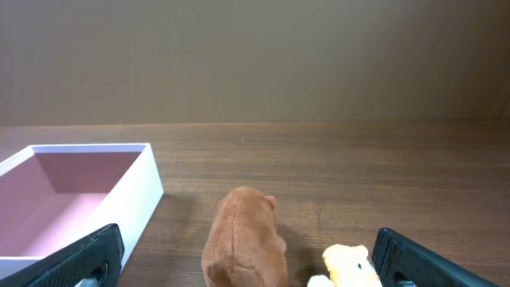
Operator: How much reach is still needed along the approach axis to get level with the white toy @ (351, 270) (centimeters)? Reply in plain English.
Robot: Measured along the approach axis, the fingertips are short of the white toy @ (351, 270) by 8.8 centimeters.
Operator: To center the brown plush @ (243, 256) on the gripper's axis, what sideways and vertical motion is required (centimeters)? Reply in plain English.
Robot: Aligning the claw with the brown plush @ (243, 256) in gripper coordinates takes 0.8 centimeters to the left and 9.8 centimeters down.
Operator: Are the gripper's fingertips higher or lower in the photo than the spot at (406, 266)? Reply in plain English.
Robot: The gripper's fingertips are higher in the photo.
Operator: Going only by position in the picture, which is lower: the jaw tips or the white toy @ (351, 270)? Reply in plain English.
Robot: In the picture, the white toy @ (351, 270) appears lower than the jaw tips.
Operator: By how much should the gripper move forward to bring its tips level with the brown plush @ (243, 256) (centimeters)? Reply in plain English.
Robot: Measured along the approach axis, the fingertips are short of the brown plush @ (243, 256) by 7.9 centimeters.
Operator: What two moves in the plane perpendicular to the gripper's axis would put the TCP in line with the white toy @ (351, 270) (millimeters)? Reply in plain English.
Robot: The alignment correction needed for the white toy @ (351, 270) in gripper coordinates is 87 millimeters to the right and 126 millimeters down.
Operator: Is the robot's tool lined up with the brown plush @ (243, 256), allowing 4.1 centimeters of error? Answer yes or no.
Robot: no
